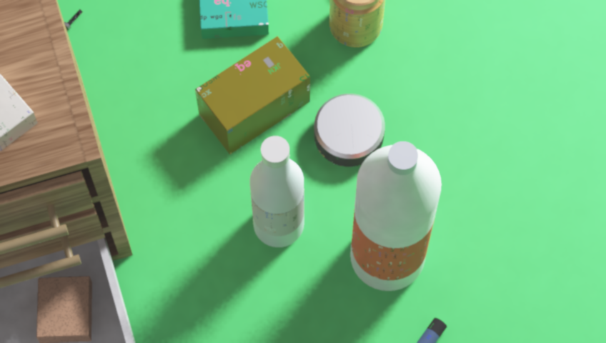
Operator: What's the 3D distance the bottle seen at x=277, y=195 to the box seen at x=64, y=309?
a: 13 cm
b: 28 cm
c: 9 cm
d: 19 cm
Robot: b
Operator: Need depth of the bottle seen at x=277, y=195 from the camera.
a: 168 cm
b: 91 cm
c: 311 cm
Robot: a
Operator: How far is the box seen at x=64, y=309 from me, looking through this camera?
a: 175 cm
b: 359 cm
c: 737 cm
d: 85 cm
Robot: a
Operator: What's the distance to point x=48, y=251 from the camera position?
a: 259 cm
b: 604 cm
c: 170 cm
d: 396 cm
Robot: c
